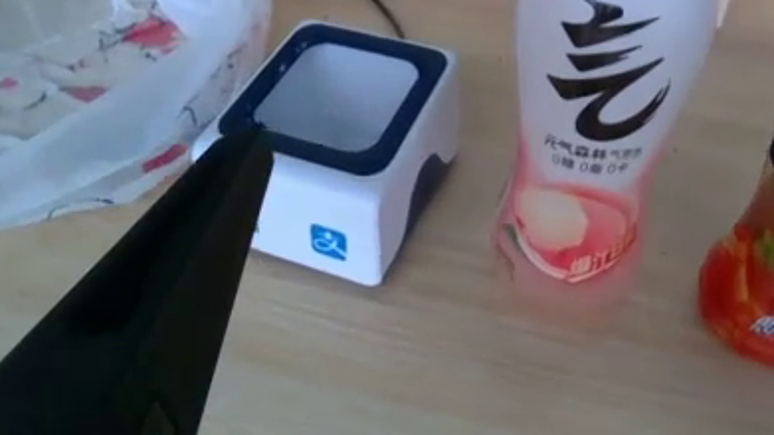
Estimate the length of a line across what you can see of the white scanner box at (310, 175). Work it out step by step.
Real size ~ 12.8 cm
Endpoints: (265, 252), (392, 37)
Size in pixels = sqrt((392 - 265)**2 + (252 - 37)**2) = 250 px
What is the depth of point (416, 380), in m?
0.279
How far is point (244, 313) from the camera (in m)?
0.298
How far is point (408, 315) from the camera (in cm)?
30.2
